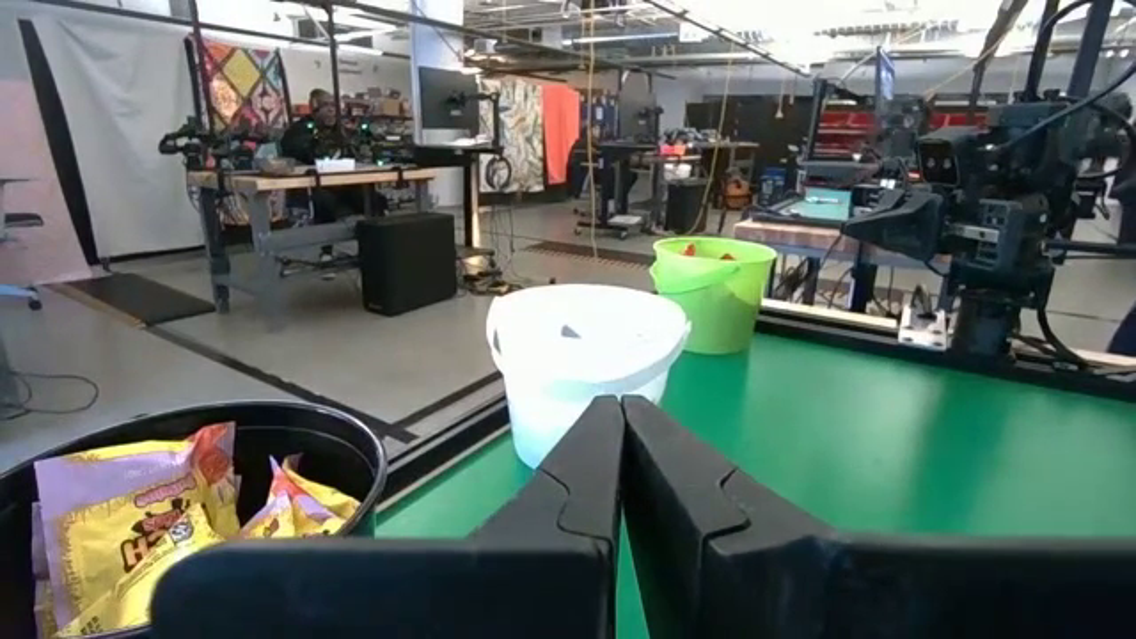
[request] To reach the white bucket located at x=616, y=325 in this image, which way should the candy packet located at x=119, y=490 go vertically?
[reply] up
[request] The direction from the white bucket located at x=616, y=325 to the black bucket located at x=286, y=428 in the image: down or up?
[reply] down
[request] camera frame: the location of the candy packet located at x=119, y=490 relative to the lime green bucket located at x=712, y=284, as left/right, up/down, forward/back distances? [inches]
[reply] left by 13.7 inches, down by 4.5 inches, back by 15.9 inches
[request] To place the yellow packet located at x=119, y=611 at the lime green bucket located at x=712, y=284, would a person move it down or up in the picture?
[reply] up
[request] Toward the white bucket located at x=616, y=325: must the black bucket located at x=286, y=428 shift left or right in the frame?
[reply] right
